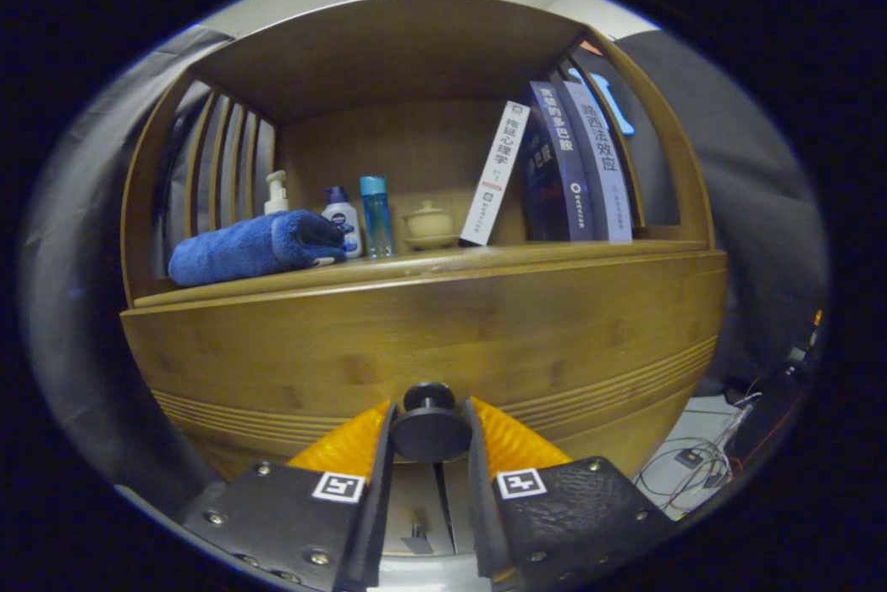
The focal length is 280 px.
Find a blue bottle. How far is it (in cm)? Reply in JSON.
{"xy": [374, 186], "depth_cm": 37.6}
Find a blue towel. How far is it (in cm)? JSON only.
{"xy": [283, 241], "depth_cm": 19.6}
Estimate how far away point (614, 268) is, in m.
0.138
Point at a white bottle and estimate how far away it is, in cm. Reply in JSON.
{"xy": [340, 212], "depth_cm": 39.7}
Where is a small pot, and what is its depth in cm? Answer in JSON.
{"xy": [430, 222], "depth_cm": 37.4}
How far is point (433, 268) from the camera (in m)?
0.143
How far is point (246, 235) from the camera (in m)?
0.189
